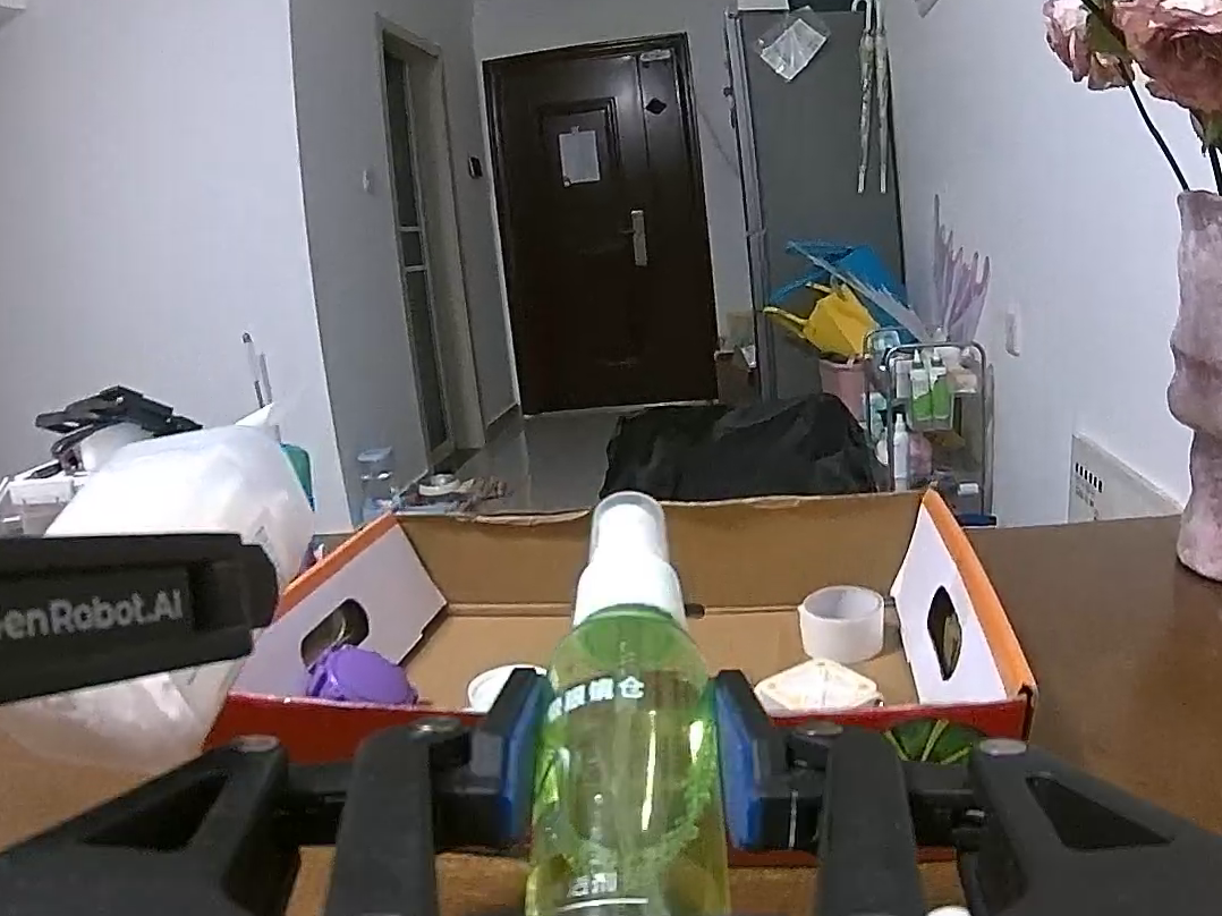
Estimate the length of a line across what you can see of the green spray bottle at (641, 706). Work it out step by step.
Real span ≈ 2.4 cm
Opposite edges: (547, 711), (710, 704)
Span in pixels = √((710 − 547)² + (711 − 704)²) = 163 px
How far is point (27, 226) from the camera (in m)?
2.599
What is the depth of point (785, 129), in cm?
273.8
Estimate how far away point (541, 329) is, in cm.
473.2
